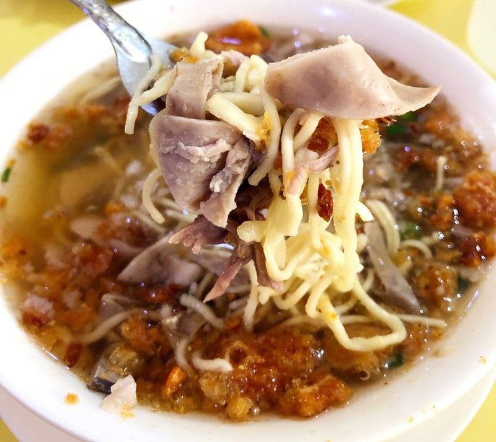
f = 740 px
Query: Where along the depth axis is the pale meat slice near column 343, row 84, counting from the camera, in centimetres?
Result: 17.9 centimetres
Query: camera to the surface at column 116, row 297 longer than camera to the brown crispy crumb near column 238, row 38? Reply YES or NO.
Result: NO
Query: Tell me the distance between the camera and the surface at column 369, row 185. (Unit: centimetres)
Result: 26.3 centimetres
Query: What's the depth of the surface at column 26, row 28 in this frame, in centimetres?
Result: 33.1 centimetres
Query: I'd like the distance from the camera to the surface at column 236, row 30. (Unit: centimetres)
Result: 30.6 centimetres
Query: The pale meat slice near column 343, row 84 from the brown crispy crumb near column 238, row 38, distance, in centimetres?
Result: 13.7 centimetres
